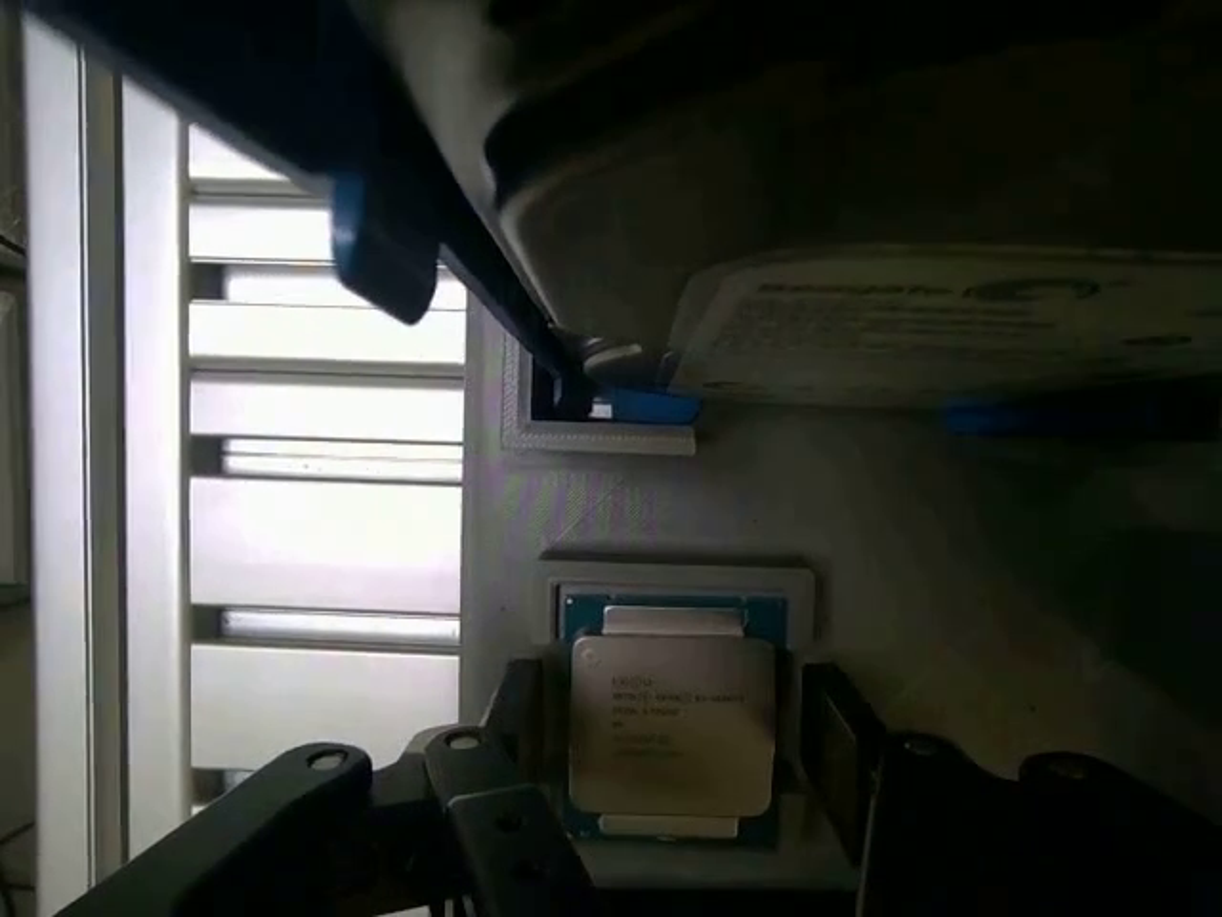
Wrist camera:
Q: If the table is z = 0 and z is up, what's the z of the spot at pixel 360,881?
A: about 3.0 inches
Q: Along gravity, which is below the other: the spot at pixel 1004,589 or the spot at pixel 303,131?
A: the spot at pixel 1004,589
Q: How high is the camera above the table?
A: about 6.6 inches
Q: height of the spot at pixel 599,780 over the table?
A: about 0.7 inches
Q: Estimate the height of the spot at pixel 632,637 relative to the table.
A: about 0.7 inches
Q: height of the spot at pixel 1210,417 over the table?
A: about 1.4 inches
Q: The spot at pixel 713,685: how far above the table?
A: about 0.7 inches
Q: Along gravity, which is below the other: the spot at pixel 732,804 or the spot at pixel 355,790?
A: the spot at pixel 732,804
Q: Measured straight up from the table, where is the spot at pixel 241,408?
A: about 0.0 inches
